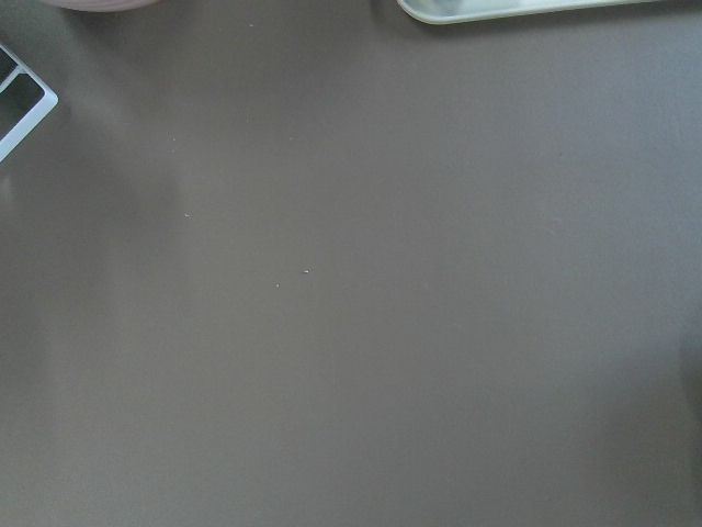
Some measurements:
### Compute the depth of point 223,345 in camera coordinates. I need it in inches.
13.7 inches

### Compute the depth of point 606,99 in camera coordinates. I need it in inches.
14.1 inches

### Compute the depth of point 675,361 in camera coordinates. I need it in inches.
14.2 inches

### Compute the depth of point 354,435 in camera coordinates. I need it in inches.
13.8 inches

